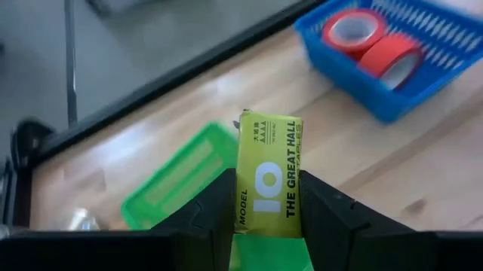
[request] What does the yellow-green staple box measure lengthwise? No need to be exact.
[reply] 50 millimeters
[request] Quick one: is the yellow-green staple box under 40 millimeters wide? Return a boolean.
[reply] true
